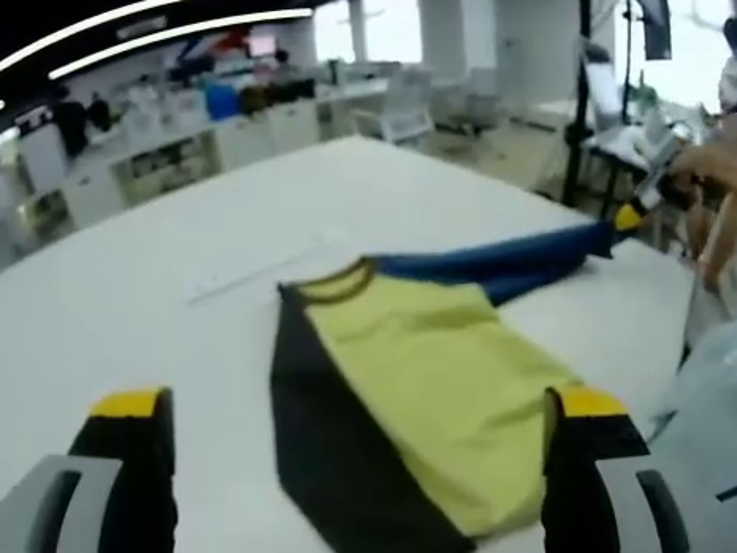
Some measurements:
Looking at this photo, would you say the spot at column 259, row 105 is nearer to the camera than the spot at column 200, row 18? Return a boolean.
true
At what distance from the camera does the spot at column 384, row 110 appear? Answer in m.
2.06
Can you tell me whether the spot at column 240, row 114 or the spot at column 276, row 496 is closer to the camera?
spot at column 276, row 496
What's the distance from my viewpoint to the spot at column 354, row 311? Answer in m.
0.45
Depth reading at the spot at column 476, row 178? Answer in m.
0.80
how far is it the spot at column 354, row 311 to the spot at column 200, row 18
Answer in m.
7.55
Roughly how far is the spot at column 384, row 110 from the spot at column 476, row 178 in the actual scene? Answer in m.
1.53
